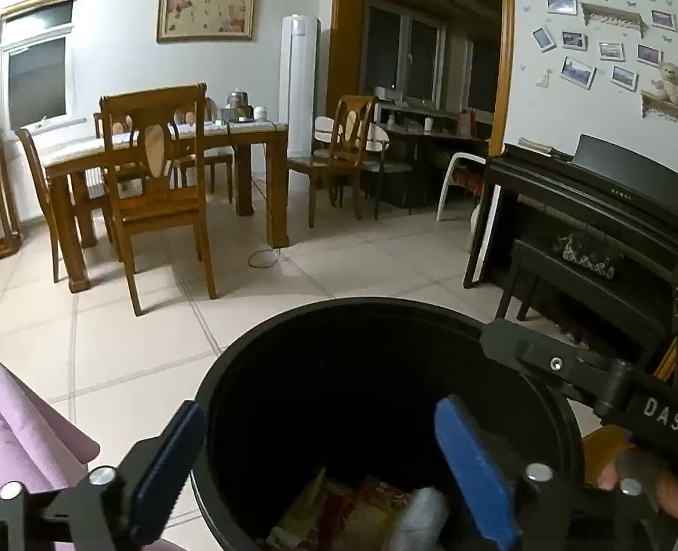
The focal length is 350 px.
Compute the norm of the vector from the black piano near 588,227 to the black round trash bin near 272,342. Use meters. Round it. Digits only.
1.5
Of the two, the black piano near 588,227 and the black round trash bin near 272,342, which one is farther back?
black piano
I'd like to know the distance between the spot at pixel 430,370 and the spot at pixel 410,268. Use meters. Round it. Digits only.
1.8
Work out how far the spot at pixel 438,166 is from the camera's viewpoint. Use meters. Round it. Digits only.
3.2
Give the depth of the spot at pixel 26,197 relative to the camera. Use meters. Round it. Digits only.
2.2
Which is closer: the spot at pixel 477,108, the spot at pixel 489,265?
spot at pixel 489,265
